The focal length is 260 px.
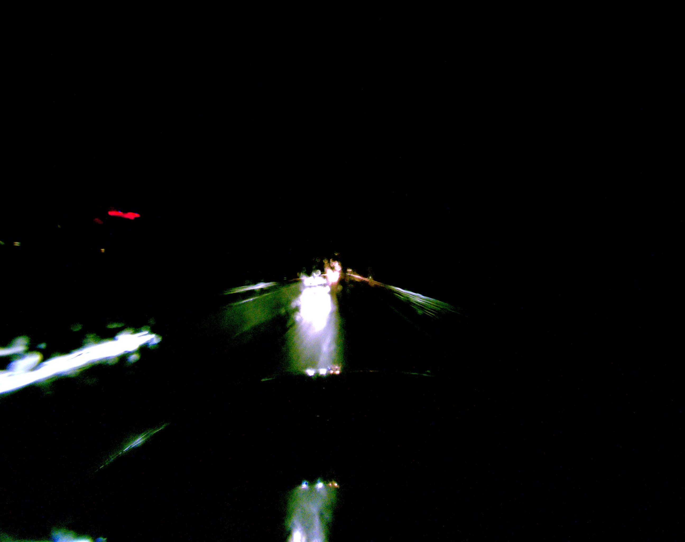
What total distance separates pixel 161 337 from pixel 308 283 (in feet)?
75.4

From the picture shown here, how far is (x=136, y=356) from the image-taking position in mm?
3413

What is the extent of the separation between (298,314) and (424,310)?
4486mm

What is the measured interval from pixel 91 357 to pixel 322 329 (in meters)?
4.55

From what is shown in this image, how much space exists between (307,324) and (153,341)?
165 inches

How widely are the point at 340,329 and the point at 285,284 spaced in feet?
66.1

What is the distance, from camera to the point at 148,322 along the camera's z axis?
3.77m

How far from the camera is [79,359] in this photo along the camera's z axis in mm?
3300

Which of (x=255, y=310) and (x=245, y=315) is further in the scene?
(x=255, y=310)

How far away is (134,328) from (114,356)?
0.39 metres

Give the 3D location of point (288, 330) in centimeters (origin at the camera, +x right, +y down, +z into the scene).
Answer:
(-155, 159, 676)

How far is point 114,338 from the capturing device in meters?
3.44

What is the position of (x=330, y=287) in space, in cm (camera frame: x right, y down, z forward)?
(-170, 184, 2643)

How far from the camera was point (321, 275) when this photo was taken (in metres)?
26.7

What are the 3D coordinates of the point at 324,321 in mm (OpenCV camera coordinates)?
(-708, 1599, 7992)

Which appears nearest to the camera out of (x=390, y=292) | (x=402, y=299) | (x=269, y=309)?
(x=269, y=309)

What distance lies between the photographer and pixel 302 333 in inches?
260

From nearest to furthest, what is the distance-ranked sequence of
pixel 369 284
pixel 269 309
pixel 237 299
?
pixel 237 299, pixel 269 309, pixel 369 284

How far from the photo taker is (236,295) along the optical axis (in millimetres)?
6370

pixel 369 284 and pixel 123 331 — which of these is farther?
pixel 369 284

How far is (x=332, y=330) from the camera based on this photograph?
680 cm

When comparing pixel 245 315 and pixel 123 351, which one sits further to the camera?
pixel 245 315

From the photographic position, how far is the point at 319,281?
26727 millimetres
